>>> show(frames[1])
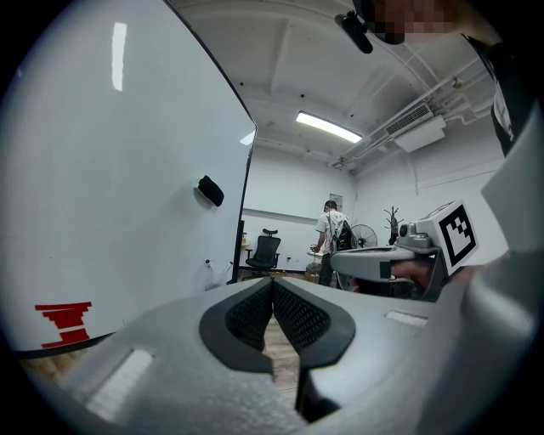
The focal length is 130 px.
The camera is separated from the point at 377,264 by 0.11 m.
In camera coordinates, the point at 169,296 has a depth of 0.27 m.
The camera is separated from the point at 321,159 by 3.19 m.
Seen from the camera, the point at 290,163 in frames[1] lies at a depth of 3.15 m.
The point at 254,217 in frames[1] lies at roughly 2.95 m from the camera.
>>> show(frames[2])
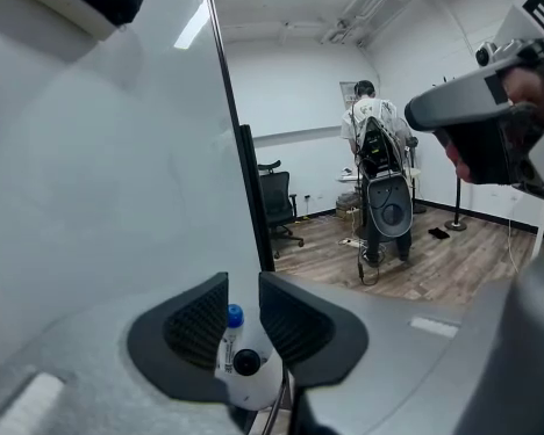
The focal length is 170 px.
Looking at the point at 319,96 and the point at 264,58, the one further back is the point at 319,96.
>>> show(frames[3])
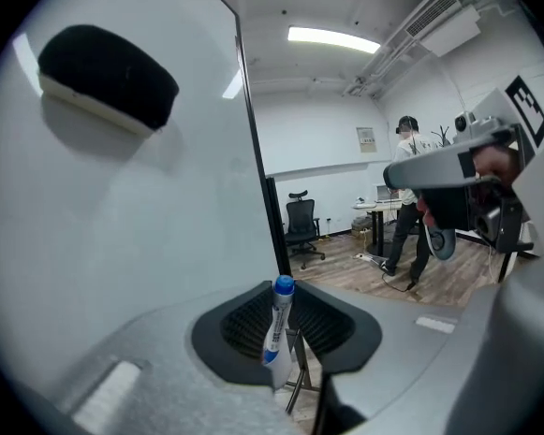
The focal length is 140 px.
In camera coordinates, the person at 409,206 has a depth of 1.01 m.
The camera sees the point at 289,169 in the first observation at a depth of 3.13 m.
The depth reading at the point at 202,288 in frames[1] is 0.41 m.
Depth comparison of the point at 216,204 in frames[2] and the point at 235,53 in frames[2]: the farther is the point at 235,53 in frames[2].
